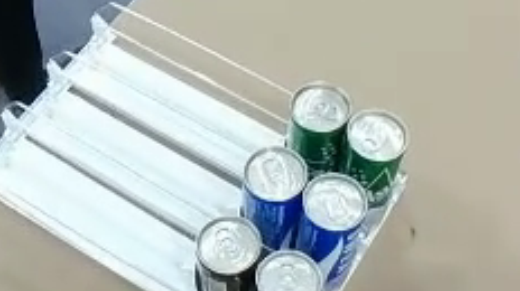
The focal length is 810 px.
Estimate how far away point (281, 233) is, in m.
0.681
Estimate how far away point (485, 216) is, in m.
0.800
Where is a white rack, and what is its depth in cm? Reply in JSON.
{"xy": [137, 139], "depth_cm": 80.8}
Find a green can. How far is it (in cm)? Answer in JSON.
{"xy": [321, 106], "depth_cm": 67.7}
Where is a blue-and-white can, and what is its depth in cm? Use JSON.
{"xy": [337, 200], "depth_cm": 63.6}
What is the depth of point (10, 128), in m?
0.795
